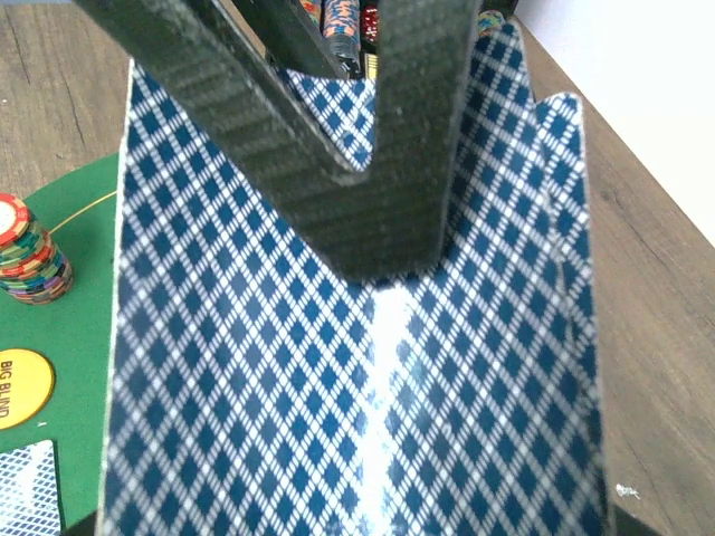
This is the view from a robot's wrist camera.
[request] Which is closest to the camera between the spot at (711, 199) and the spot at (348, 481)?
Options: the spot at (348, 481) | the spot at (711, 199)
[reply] the spot at (348, 481)
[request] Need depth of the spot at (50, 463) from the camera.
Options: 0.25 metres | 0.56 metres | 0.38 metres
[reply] 0.25 metres
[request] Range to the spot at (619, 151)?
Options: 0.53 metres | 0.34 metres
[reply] 0.53 metres
